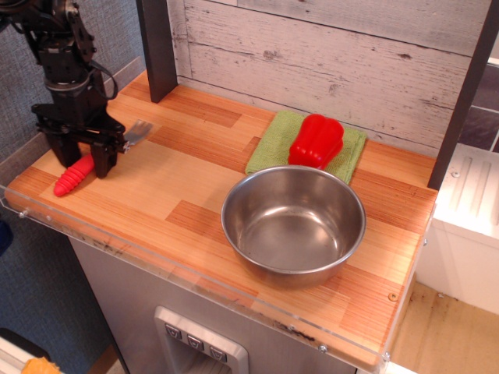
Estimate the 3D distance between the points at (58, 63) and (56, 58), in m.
0.005
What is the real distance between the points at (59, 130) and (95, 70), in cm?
7.7
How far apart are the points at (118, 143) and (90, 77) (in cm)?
6.9
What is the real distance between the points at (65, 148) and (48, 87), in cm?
8.9
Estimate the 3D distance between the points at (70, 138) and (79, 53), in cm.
10.8
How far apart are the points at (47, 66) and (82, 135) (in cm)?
8.4
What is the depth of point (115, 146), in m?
0.475
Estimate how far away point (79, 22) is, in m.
0.405
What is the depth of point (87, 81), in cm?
44.0
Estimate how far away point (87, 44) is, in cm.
42.9
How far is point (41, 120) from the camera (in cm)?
49.0
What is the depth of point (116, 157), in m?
0.509
